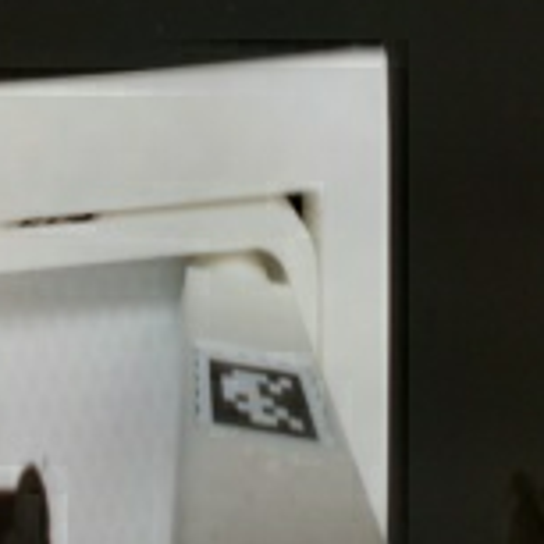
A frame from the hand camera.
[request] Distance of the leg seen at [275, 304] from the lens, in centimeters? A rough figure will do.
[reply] ~15 cm
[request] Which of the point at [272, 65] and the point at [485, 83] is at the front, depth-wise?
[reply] The point at [272, 65]
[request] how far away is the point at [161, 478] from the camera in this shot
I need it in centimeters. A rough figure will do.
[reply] ~20 cm
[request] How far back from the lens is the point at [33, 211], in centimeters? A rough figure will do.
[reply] ~15 cm
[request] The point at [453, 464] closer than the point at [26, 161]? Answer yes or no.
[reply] No
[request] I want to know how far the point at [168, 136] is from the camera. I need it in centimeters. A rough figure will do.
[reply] ~16 cm
